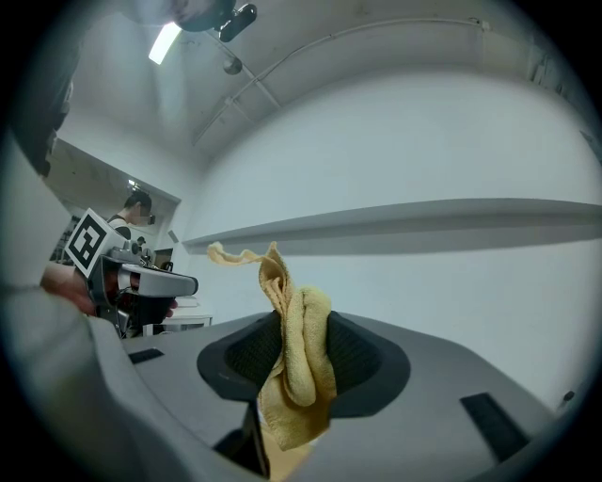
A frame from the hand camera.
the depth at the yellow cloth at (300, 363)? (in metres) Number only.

0.081

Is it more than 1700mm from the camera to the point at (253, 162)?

Nope

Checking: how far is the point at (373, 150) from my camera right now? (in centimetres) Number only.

58.1

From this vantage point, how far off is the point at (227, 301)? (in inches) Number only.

40.3

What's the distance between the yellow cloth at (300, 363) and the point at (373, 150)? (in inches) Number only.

31.9

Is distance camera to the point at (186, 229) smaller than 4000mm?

Yep

